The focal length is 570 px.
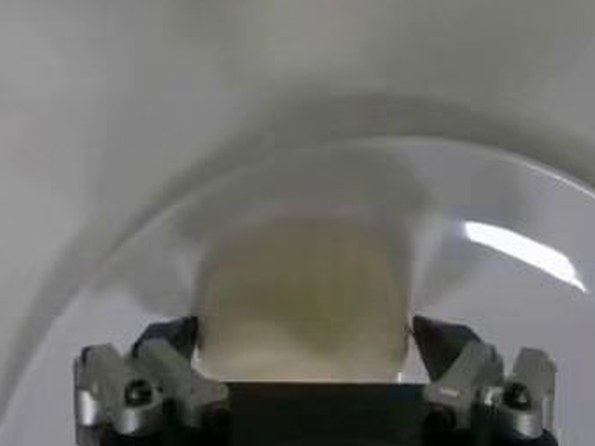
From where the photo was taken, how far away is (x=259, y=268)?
0.238 m

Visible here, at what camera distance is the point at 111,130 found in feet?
0.796

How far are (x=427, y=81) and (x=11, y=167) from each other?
0.184m

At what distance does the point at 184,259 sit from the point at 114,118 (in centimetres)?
7.0

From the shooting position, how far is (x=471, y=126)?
0.819 ft

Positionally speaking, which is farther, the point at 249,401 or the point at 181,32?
the point at 181,32

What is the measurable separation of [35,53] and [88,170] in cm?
5.7

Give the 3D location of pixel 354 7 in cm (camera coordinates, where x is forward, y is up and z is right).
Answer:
(24.9, 9.5, 2.5)

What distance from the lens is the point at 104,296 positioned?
22.8cm

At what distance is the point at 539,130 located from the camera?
0.251 m

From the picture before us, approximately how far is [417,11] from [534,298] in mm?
133

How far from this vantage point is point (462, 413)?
0.154 m

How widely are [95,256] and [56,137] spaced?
5.4 centimetres

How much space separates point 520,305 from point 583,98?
0.313 ft

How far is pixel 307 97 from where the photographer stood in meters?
0.247

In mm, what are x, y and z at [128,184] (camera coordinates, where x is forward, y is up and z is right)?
(242, 17, -72)

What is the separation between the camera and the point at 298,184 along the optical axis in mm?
232

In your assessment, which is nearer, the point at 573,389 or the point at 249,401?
the point at 249,401

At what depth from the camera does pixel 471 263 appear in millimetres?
242

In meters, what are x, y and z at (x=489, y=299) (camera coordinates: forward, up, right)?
(0.245, -0.032, 0.080)
